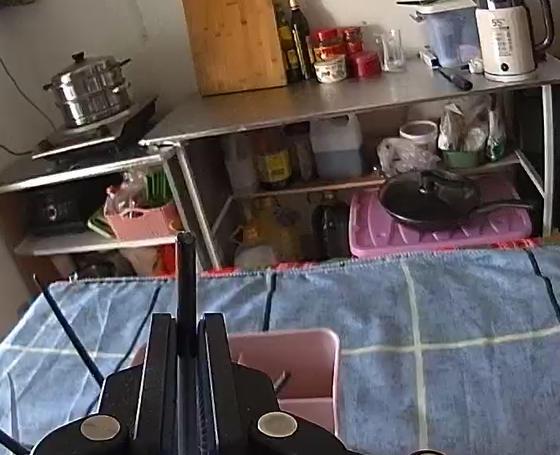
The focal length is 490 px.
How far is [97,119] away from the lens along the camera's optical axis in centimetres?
142.4

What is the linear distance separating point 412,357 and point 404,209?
92.0 centimetres

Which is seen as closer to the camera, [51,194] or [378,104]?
[378,104]

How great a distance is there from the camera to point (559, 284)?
494 millimetres

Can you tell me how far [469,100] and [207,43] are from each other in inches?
33.83

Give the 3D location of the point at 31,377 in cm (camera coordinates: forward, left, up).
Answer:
(53.6, 30.0, -19.2)

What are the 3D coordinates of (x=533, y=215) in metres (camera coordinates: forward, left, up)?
(1.302, -0.746, 0.025)

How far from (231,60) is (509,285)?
126.7cm

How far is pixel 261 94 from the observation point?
1.50 m

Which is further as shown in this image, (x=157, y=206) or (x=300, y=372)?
(x=157, y=206)

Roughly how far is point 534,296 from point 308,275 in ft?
0.93

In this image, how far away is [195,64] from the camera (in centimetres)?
159.0

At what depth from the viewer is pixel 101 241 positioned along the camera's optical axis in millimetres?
1495

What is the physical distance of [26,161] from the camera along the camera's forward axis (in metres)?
1.53

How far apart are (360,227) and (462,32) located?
0.65 meters

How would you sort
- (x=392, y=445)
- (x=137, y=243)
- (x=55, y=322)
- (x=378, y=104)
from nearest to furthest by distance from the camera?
(x=392, y=445) < (x=55, y=322) < (x=378, y=104) < (x=137, y=243)

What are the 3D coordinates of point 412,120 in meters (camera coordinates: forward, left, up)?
(1.609, -0.460, 0.352)

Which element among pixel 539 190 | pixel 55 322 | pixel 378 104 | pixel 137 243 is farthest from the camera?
pixel 137 243

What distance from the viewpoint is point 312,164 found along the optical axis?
163.4cm

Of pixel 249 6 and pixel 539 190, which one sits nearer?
pixel 539 190

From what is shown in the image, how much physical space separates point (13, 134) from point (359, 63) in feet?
4.06

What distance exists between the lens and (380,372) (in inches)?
18.14

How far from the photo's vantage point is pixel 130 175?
145.5cm
